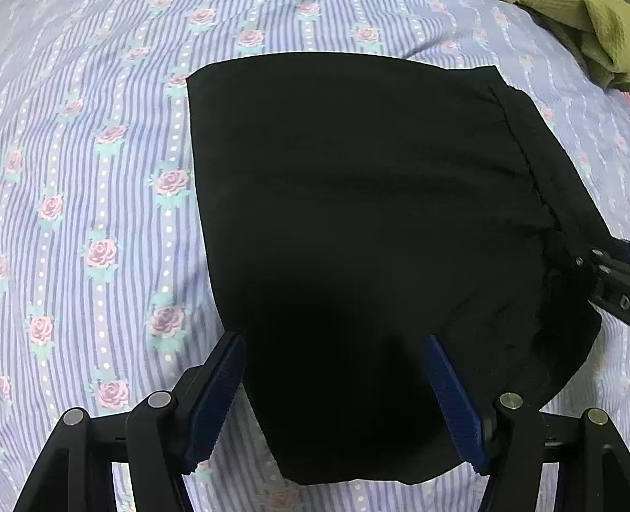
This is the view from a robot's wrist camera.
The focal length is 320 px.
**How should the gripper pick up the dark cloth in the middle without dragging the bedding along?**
Pinch just the dark cloth near an edge or fold and lift it gently straight up, keeping the fingertips from catching the sheet below.

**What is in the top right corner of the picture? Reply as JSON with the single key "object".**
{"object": "crumpled green cloth"}

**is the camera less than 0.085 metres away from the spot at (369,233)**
No

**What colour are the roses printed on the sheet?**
The printed roses are pink.

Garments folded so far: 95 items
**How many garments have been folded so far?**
95 items

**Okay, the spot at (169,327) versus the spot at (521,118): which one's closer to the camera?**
The spot at (169,327)

